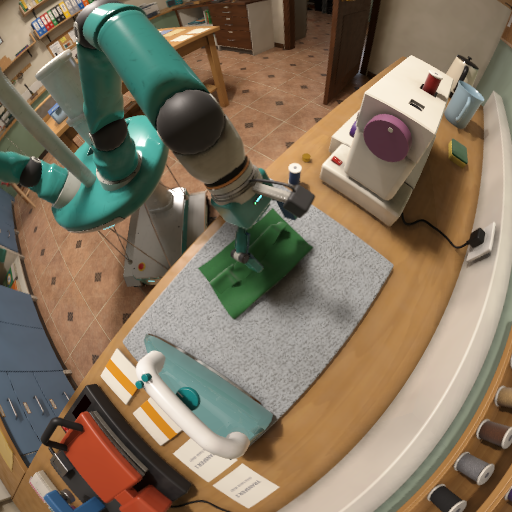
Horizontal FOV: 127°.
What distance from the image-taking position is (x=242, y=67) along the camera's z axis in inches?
80.56

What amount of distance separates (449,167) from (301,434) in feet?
2.67

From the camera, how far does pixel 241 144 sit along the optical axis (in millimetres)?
234

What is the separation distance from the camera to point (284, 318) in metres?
0.41

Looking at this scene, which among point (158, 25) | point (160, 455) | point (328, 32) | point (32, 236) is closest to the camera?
point (160, 455)

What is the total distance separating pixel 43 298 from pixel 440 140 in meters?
2.67

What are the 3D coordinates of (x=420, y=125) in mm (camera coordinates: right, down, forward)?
(230, -182, 229)

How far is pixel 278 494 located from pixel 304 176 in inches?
28.47

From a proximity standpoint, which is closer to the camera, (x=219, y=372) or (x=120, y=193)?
(x=219, y=372)

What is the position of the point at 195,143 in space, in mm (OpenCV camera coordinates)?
(-59, -109, 201)

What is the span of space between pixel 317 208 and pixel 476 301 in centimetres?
38.6

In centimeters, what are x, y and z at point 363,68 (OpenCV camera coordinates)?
(121.0, -211.1, 180.0)

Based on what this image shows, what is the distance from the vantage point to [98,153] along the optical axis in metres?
0.48

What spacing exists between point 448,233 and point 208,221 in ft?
4.04

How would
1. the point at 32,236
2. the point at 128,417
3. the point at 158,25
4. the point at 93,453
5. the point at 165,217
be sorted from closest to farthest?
the point at 93,453, the point at 128,417, the point at 165,217, the point at 32,236, the point at 158,25

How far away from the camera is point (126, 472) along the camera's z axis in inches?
9.67

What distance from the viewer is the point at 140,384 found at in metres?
0.25

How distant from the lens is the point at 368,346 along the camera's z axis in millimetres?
387

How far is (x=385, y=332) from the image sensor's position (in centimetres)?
39.1

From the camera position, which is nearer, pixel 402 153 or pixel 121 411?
pixel 402 153

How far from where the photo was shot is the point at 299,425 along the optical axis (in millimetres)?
351

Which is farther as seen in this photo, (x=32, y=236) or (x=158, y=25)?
(x=158, y=25)

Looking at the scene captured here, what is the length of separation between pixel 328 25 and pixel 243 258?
16.587 ft
